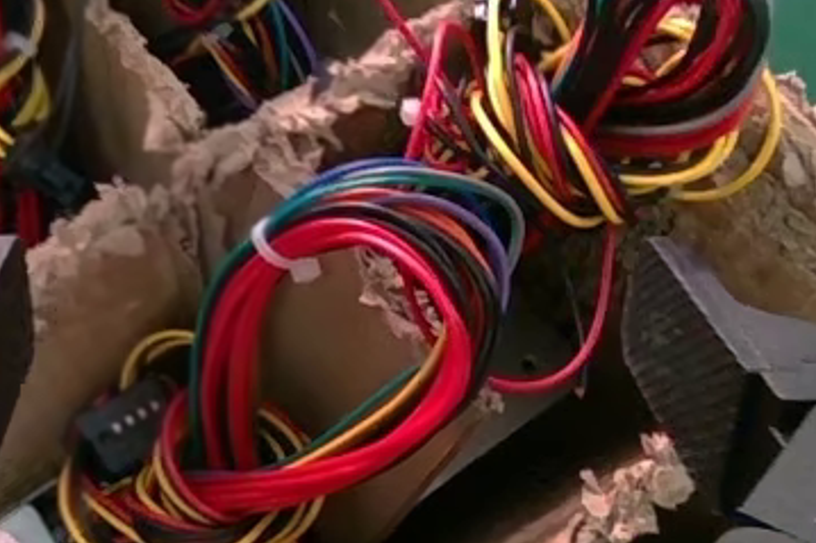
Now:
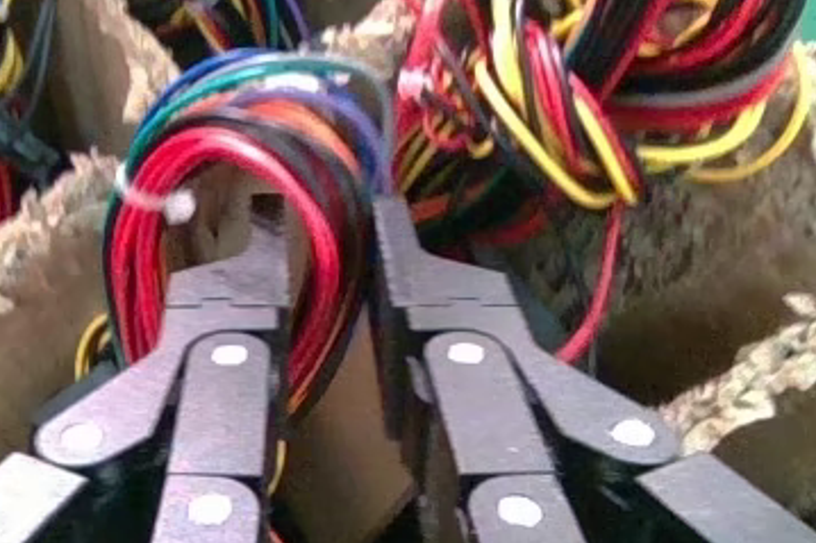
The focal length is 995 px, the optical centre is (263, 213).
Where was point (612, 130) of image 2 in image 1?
[597, 159]
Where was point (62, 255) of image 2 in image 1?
[89, 277]
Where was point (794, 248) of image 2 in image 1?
[770, 263]
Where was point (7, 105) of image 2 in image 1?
[38, 137]
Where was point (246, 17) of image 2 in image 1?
[258, 45]
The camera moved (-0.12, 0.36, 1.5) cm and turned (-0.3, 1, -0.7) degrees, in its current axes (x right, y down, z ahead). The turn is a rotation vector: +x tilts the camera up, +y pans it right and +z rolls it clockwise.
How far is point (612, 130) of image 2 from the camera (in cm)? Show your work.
In image 1: (597, 159)
Lens distortion: small
Without the rotation = (597, 159) rotated by (0.3, -1, 0.7) degrees = (579, 158)
Shift in x = 579 - 612 = -33 px
Pixels from centre = 579 - 263 = 316 px
Depth = (focal length * move right - pixels from centre * move ahead) / shift = (995 * (-0.12) - 316 * 1.5) / (-33) = (-119.4 - 474) / (-33) = -593.4 / (-33) = 18.0 cm
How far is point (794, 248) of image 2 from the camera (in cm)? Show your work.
In image 1: (770, 263)
Lens distortion: small
Without the rotation = (770, 263) rotated by (0.3, -1, 0.7) degrees = (748, 263)
Shift in x = 748 - 794 = -46 px
Pixels from centre = 748 - 263 = 485 px
Depth = (focal length * move right - pixels from centre * move ahead) / shift = (995 * (-0.12) - 485 * 1.5) / (-46) = (-119.4 - 727.5) / (-46) = -846.9 / (-46) = 18.4 cm
